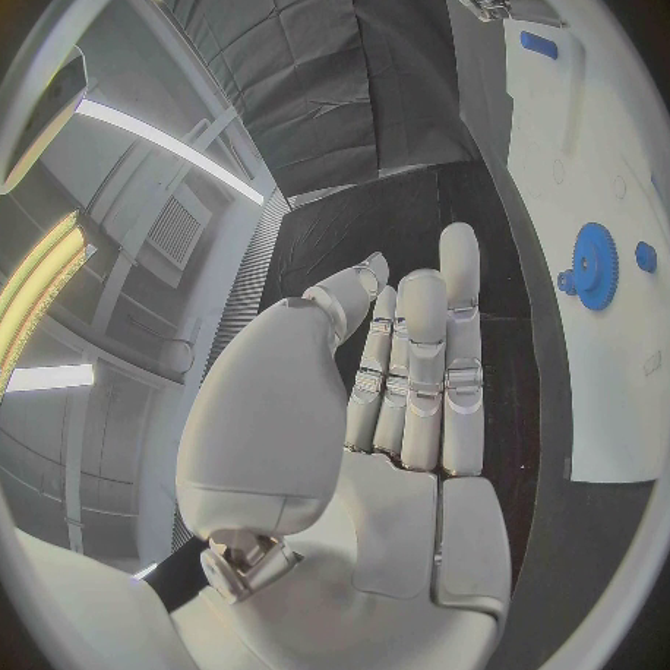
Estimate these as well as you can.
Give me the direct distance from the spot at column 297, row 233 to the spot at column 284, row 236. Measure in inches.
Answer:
About 6.1 inches
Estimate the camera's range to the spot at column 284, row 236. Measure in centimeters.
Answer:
About 149.9 centimeters
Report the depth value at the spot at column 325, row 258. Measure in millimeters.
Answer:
About 1159 millimeters
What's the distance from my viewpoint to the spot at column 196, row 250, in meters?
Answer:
About 1.654 meters
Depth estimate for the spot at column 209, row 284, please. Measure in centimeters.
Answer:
About 168.3 centimeters
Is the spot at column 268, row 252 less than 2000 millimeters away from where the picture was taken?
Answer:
Yep
